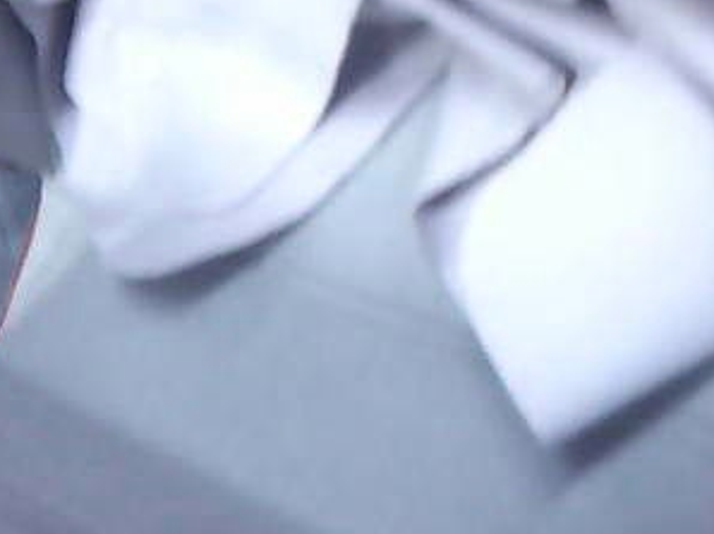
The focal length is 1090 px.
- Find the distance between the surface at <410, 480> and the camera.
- 14.2 cm
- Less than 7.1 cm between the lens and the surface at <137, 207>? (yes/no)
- no
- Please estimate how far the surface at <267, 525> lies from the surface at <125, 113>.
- 6.3 cm
